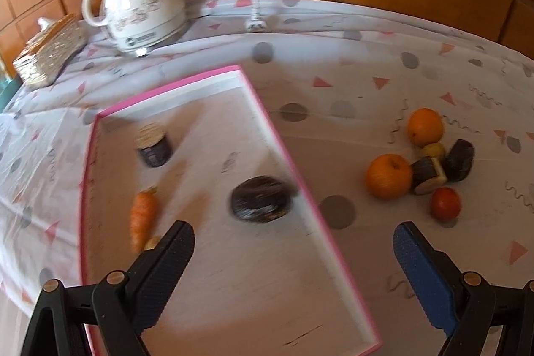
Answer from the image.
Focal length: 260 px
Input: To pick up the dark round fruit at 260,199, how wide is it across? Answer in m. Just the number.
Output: 0.045
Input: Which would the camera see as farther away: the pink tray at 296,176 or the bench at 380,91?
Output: bench
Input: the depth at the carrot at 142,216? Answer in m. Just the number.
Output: 0.180
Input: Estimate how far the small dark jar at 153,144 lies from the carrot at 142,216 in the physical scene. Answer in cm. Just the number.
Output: 6.7
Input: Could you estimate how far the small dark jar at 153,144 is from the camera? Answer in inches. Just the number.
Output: 8.4
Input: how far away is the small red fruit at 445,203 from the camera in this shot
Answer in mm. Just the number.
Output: 192
